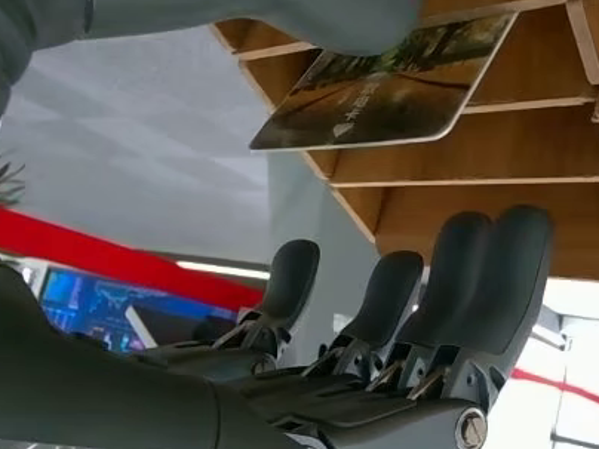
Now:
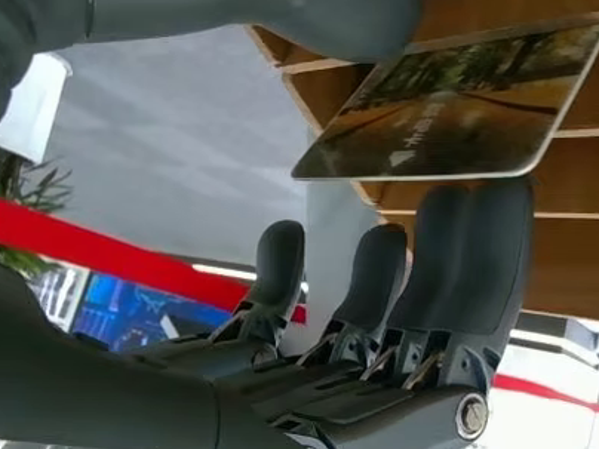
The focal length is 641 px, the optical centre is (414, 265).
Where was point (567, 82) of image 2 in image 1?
[479, 62]
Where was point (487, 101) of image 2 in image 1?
[414, 80]
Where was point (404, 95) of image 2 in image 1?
[346, 77]
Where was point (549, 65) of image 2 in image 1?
[466, 49]
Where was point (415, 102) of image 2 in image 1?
[355, 83]
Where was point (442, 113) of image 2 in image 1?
[377, 91]
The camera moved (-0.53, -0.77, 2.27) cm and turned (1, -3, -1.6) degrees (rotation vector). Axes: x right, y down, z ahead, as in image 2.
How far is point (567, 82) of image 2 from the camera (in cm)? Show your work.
Match in image 1: (479, 62)
Lens distortion: small
Without the rotation = (479, 62) rotated by (-1, 3, 1.6) degrees = (518, 75)
Shift in x = 518 - 567 = -49 px
Pixels from centre = 518 - 414 = 104 px
Depth = (focal length * move right - pixels from centre * move ahead) / shift = (641 * (-0.53) - 104 * 2.27) / (-49) = (-339.73 - 236.08) / (-49) = -575.81 / (-49) = 11.8 cm
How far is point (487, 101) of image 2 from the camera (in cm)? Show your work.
Match in image 1: (414, 80)
Lens distortion: small
Without the rotation = (414, 80) rotated by (-1, 3, 1.6) degrees = (453, 92)
Shift in x = 453 - 487 = -34 px
Pixels from centre = 453 - 414 = 39 px
Depth = (focal length * move right - pixels from centre * move ahead) / shift = (641 * (-0.53) - 39 * 2.27) / (-34) = (-339.73 - 88.53) / (-34) = -428.26 / (-34) = 12.6 cm
